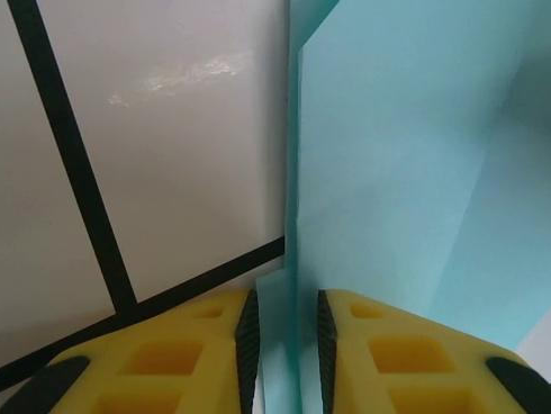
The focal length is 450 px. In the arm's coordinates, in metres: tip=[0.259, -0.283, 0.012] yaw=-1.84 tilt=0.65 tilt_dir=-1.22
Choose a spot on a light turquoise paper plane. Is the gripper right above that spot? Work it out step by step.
Light turquoise paper plane: pixel (461, 70)
Spot straight below the gripper: (281, 303)
Error right in the picture: about 0.052 m
Error up in the picture: about 0.052 m
Picture right, in the arm's axes = (cos(yaw), sin(yaw)) = (cos(-1.84), sin(-1.84)) = (-0.266, -0.964)
Picture up, in the arm's axes = (-sin(yaw), cos(yaw)) = (0.964, -0.266)
Move = error right * picture right + error up * picture up = 0.052 * (-0.266, -0.964) + 0.052 * (0.964, -0.266) = (0.036, -0.064) m
Goal = tip + move = (0.259, -0.283) + (0.036, -0.064) = (0.295, -0.347) m
Distance to move = sqrt(0.036^2 + (-0.064)^2) = 0.073 m
Lined up (within 0.02 m)? 0.073 >= 0.02, so no
